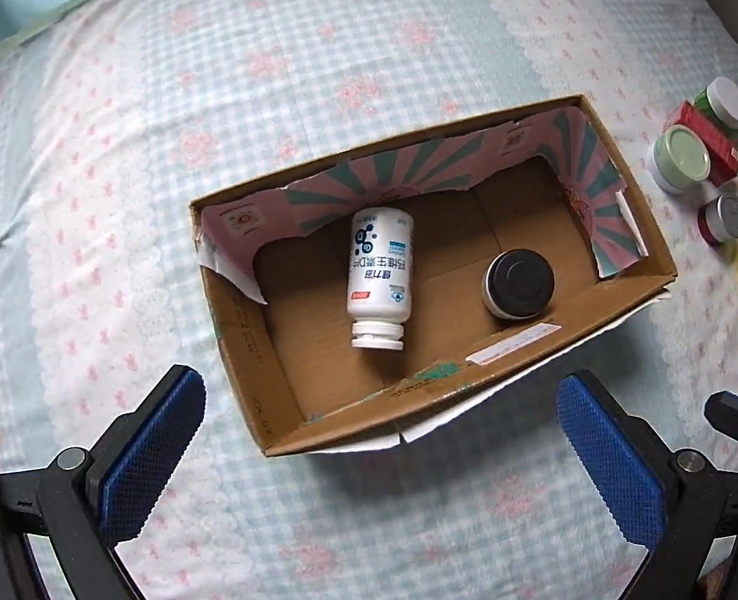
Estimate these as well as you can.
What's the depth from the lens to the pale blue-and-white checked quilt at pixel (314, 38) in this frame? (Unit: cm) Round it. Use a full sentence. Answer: In this image, the depth of the pale blue-and-white checked quilt at pixel (314, 38) is roughly 39 centimeters.
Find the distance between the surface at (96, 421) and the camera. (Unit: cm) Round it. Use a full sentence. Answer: The distance between the lens and the surface at (96, 421) is 33 centimeters.
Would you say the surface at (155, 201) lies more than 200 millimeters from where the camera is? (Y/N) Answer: Y
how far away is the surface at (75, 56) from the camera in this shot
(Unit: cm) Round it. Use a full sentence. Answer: In camera coordinates, the surface at (75, 56) has a depth of 40 centimeters.
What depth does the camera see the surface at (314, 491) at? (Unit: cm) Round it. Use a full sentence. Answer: The z-distance from the camera to the surface at (314, 491) is 32 centimeters.
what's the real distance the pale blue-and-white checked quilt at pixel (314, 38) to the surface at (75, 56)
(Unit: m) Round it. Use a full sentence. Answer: A straight line from the pale blue-and-white checked quilt at pixel (314, 38) to the surface at (75, 56) would be 0.35 meters long.
